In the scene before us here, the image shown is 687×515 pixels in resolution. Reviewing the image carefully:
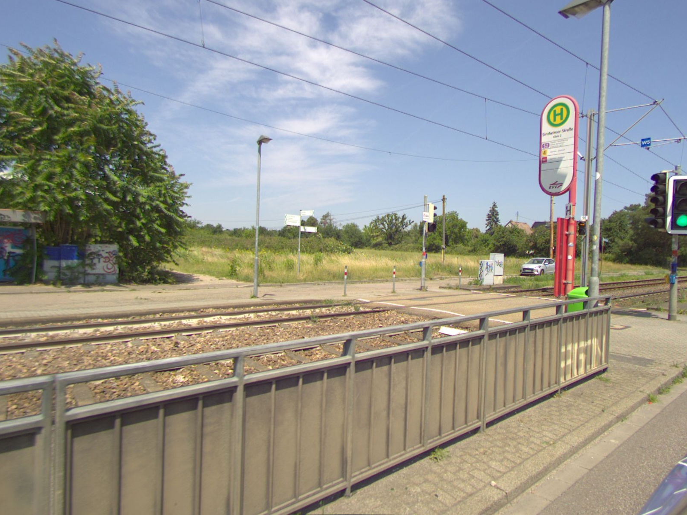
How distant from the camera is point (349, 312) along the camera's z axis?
1106 centimetres

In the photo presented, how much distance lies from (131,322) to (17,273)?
371 inches

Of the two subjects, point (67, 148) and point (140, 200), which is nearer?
point (67, 148)

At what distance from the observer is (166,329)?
338 inches

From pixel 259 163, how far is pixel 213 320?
196 inches

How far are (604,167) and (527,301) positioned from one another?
9.22 m

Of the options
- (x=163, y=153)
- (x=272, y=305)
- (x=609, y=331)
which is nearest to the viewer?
(x=609, y=331)

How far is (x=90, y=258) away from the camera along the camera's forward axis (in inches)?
636

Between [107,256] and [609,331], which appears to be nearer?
[609,331]

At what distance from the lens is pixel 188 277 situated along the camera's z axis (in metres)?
20.5

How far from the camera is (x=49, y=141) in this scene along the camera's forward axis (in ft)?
49.0

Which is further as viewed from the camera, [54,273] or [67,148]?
[54,273]

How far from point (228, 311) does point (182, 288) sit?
24.2 ft

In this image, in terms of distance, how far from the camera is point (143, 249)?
17523 mm

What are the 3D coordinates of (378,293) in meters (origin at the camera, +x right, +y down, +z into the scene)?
(1.27, 1.26, 15.52)

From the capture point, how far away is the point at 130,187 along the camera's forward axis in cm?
1630

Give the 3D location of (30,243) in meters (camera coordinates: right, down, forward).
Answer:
(-10.96, -0.49, 15.09)

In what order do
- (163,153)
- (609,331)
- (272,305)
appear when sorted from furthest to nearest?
1. (163,153)
2. (272,305)
3. (609,331)

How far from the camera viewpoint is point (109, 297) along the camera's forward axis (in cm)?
1344

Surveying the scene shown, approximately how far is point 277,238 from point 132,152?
36.9m

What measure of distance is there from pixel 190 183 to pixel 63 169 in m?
4.46

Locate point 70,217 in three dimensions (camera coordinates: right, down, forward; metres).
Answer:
(-9.73, -1.37, 15.34)

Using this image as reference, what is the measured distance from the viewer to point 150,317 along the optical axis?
9340 millimetres
